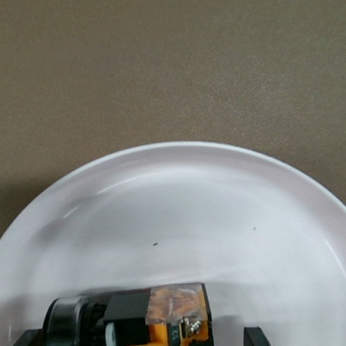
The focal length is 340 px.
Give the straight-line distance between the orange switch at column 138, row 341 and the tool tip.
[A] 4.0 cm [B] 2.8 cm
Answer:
[A]
